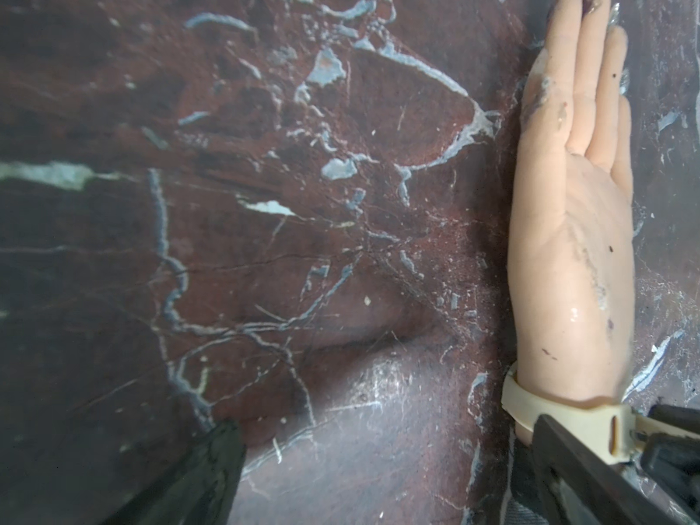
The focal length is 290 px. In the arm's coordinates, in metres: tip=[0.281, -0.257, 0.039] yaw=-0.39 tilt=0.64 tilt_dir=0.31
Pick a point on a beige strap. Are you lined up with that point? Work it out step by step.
Beige strap: pixel (602, 427)
Going straight down, the gripper lands at: (355, 393)
Offset right in the picture ≈ 0.083 m
Offset up in the picture ≈ -0.012 m
Picture right, in the arm's axes = (cos(yaw), sin(yaw)) = (cos(-0.39), sin(-0.39)) = (0.925, -0.380)
Picture up, in the arm's axes = (-sin(yaw), cos(yaw)) = (0.380, 0.925)
Move = offset right × picture right + offset up × picture up = 0.083 × (0.925, -0.380) + (-0.012) × (0.380, 0.925) = (0.072, -0.043) m
Target = tip + move = (0.281, -0.257) + (0.072, -0.043) = (0.353, -0.300) m
Distance to move = √(0.072² + (-0.043)²) = 0.084 m
Lined up (within 0.02 m)? 0.084 ≥ 0.02, so no
